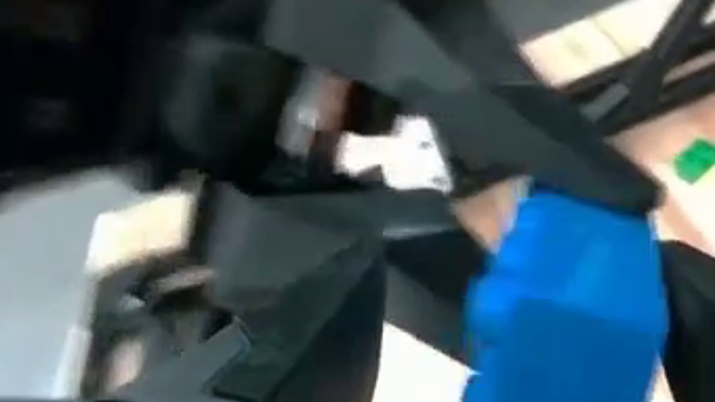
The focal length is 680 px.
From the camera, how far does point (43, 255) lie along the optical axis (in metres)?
2.365

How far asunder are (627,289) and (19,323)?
91.77 inches

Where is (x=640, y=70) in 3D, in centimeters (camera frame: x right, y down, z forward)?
(23.5, -10.8, 53.5)

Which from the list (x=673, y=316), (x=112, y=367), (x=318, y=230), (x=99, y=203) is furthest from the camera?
(x=99, y=203)

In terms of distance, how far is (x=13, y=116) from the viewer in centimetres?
13.6

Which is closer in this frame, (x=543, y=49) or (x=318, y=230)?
(x=318, y=230)

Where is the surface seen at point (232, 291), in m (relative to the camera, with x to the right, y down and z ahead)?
(-0.026, 0.019, 0.155)

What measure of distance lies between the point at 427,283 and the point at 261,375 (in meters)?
0.075

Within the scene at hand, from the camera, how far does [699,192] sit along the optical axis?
1.590 feet

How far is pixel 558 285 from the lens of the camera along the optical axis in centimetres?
8.6

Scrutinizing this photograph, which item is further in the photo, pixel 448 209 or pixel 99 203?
pixel 99 203

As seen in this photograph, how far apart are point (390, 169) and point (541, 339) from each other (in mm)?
542

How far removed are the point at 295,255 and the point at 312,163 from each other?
1.18 inches

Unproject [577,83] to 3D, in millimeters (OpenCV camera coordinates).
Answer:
(205, -109, 609)

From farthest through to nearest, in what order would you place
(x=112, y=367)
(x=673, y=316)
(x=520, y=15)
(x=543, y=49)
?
(x=520, y=15) → (x=543, y=49) → (x=112, y=367) → (x=673, y=316)

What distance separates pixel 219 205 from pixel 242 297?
22mm

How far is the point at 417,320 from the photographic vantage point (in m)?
0.140

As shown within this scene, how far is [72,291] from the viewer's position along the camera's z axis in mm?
2168

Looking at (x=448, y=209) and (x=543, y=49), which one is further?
(x=543, y=49)

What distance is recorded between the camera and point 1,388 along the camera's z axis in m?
1.998

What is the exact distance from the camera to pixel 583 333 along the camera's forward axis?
82 mm

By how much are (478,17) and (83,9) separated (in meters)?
0.081

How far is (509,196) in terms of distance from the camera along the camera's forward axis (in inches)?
22.74
